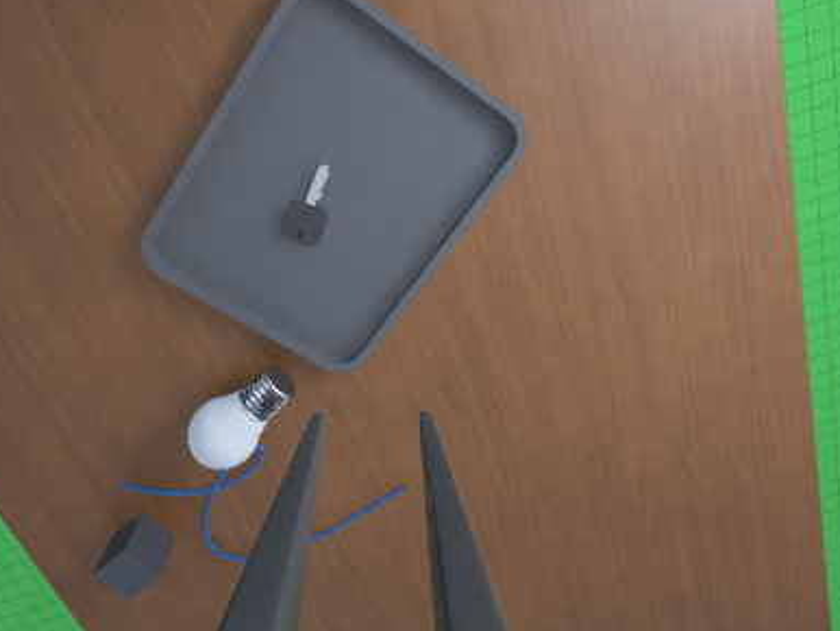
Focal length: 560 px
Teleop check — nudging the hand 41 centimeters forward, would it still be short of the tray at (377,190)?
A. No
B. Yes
A
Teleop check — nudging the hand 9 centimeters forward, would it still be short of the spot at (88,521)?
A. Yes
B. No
A
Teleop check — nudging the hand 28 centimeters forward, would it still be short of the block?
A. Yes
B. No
B
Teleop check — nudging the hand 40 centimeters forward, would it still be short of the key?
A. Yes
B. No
B
